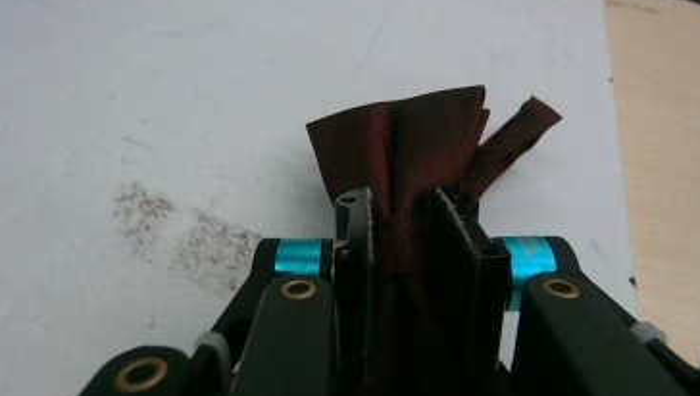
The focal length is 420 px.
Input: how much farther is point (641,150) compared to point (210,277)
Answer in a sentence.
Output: The difference in camera distance, point (641,150) minus point (210,277), is 3.2 inches.
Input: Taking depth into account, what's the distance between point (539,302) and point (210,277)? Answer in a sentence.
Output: Point (539,302) and point (210,277) sit about 3.7 inches from each other.
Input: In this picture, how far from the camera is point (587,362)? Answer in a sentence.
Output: Point (587,362) appears at a camera distance of 2.0 inches.
